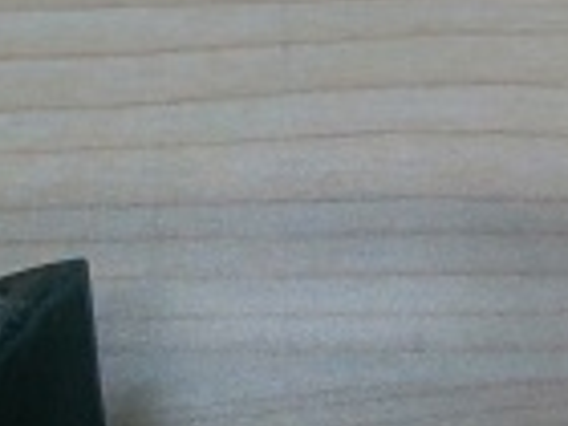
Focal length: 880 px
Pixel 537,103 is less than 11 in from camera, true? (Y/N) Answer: Y
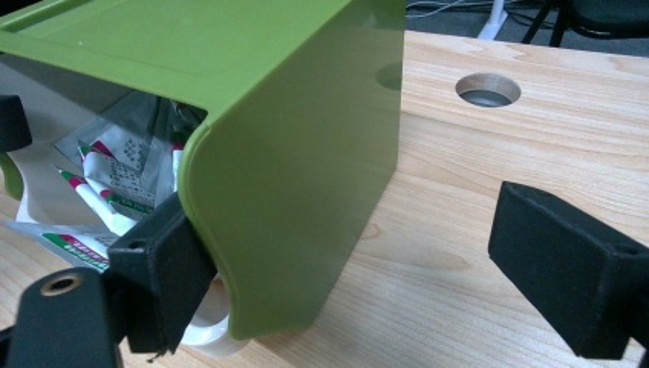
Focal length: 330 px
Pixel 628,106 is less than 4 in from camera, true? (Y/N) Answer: N
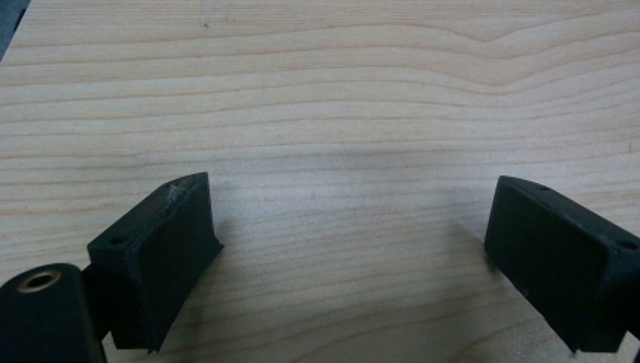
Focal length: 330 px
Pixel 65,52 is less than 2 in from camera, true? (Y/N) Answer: N
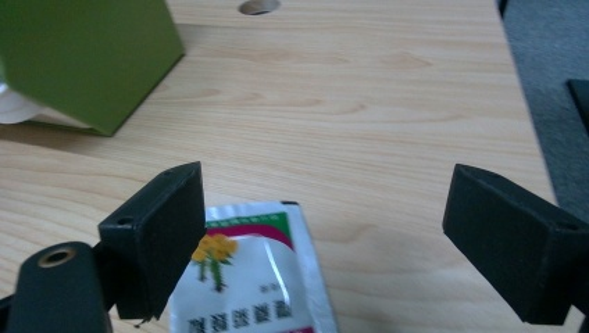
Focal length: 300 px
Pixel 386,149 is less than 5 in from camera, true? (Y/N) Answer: N
